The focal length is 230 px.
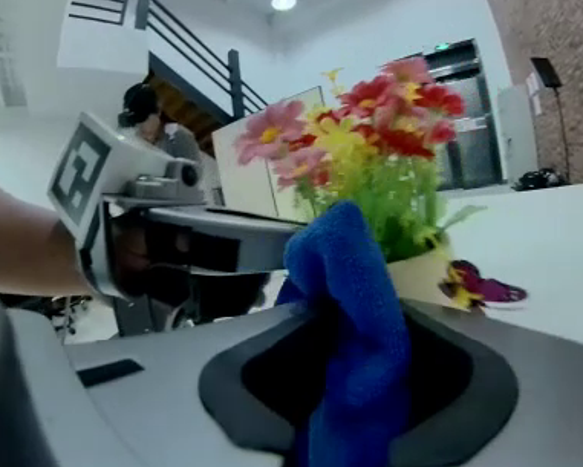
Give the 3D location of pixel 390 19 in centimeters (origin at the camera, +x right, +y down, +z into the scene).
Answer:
(190.9, -476.7, 346.3)

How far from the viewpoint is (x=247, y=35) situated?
457.5cm

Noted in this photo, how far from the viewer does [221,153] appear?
320.0 cm

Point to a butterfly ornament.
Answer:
[484, 288]

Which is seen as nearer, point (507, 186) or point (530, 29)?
point (530, 29)

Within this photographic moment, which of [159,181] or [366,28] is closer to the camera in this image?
[159,181]

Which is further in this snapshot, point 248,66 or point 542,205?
point 248,66

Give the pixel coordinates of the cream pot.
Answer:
[416, 268]

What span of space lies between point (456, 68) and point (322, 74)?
10.618 feet

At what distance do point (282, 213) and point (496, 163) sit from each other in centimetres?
437.2

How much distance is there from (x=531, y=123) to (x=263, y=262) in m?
4.537

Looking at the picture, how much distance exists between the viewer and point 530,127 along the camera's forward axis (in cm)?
213.2

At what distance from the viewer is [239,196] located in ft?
10.609

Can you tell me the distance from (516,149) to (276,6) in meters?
5.816

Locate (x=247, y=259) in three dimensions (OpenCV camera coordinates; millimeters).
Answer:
(-25, 15, 137)

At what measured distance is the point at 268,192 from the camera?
2.925 meters

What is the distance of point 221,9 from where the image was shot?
395.4cm

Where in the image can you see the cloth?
[349, 366]

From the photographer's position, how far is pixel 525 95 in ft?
6.525

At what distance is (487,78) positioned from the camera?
279.6 cm
